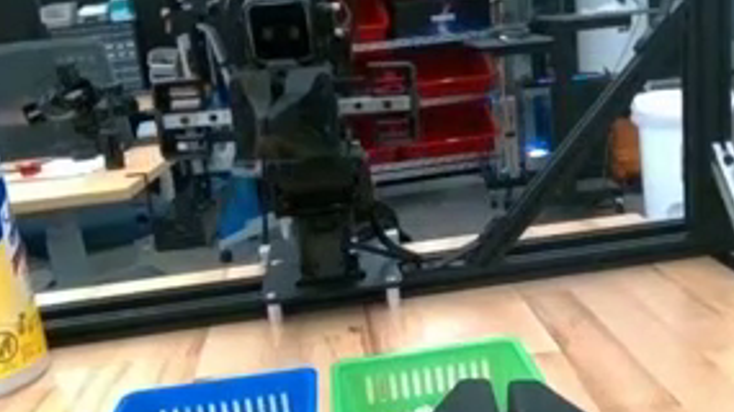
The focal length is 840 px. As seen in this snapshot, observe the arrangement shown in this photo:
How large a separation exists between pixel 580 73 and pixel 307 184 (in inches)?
117.04

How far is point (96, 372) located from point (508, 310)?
0.33 metres

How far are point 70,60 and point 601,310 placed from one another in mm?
1991

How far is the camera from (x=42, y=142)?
7.398 ft

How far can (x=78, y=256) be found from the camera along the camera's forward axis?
6.321ft

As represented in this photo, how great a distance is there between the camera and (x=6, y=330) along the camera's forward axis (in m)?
0.63

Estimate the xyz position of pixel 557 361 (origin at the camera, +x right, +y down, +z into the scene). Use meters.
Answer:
(0.135, 0.110, 0.574)

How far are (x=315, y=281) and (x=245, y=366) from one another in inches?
5.16

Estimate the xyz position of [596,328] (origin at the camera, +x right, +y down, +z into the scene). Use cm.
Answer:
(17.6, 9.4, 62.2)

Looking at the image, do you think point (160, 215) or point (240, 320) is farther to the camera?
point (160, 215)

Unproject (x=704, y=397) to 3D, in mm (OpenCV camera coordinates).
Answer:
(210, 119, 496)

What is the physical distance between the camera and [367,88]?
0.60 metres

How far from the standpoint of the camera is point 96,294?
0.80 meters

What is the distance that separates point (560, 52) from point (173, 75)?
2.96 m

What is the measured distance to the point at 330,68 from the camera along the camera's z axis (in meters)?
0.59

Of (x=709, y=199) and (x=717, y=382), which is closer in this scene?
(x=717, y=382)

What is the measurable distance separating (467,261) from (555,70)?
2.78m

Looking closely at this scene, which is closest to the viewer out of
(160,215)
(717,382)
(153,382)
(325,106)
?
(717,382)

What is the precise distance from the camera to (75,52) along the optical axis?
2340 millimetres

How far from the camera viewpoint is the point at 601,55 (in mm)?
3486

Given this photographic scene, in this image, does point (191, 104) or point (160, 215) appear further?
point (160, 215)

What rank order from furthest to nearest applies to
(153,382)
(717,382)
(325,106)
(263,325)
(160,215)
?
(160,215), (263,325), (153,382), (325,106), (717,382)

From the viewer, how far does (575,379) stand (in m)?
0.54
